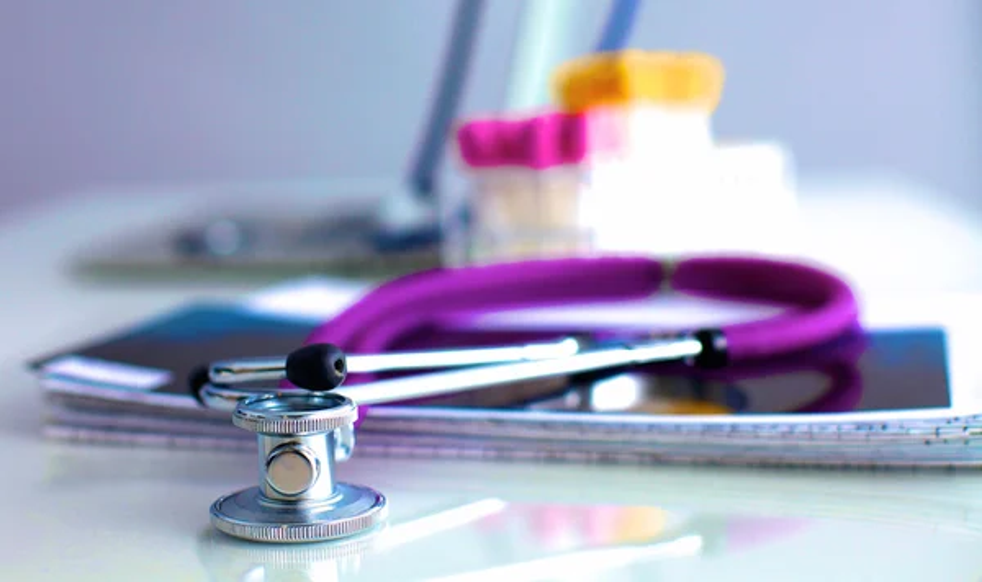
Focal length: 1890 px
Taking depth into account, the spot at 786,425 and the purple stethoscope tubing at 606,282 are 16 centimeters apart.
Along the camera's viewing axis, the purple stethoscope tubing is 67 centimeters out.
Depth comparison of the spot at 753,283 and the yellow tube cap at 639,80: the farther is the yellow tube cap at 639,80.
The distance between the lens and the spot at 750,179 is 81 centimeters.
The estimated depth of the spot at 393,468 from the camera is 53 centimeters.
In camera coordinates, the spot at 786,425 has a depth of 51 centimeters.
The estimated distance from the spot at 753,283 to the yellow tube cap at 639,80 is 15 centimeters.
